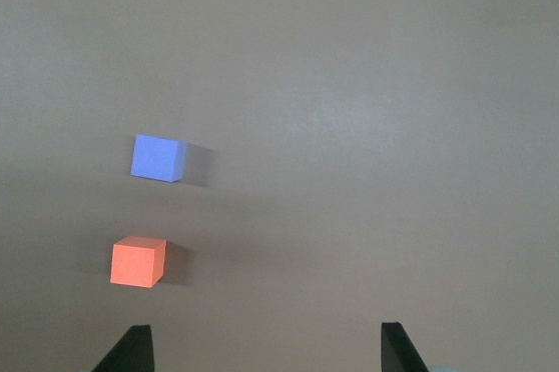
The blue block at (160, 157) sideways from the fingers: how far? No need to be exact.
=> Left: 18 cm
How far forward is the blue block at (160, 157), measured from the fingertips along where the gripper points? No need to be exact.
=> 41 cm
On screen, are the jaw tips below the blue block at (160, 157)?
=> Yes
